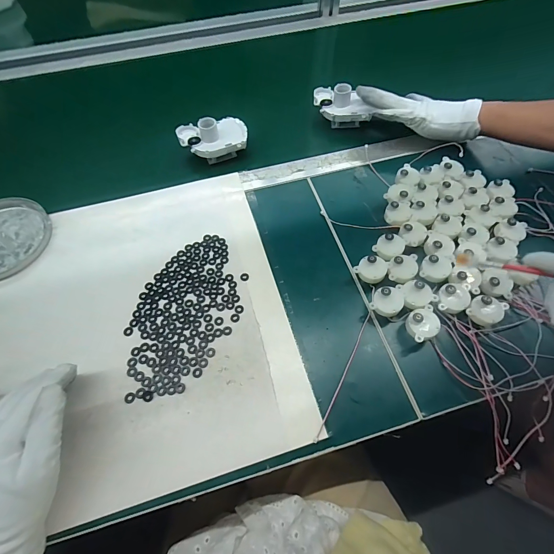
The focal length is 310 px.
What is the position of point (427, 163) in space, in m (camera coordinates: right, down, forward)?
(0.213, -0.160, 0.439)

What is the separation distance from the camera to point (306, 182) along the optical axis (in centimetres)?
46.6

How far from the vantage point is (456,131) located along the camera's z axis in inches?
17.88

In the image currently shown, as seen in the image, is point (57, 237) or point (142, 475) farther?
point (57, 237)

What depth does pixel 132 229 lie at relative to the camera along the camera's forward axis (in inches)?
16.80

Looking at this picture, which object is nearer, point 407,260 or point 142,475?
point 142,475

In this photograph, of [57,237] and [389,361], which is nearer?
[389,361]

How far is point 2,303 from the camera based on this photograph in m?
0.378

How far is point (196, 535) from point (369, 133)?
651mm

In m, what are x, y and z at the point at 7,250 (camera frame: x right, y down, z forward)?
(-0.361, -0.036, 0.417)

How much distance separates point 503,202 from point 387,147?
0.622 feet

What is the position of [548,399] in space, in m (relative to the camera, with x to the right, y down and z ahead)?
(0.280, 0.127, 0.320)

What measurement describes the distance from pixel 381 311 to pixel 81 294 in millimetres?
352

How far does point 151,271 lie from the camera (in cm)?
39.2

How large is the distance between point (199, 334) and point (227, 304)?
47mm

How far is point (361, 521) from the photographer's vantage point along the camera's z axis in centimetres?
34.3

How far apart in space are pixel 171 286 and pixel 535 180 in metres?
0.526

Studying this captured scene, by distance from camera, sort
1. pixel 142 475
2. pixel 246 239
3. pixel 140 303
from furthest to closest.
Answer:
pixel 246 239 > pixel 140 303 > pixel 142 475

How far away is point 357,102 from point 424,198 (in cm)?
21.1

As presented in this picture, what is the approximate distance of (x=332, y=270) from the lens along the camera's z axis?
39.5 centimetres

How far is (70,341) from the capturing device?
355mm

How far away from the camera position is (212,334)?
0.354 metres

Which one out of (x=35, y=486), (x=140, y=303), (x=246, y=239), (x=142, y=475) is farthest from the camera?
(x=246, y=239)
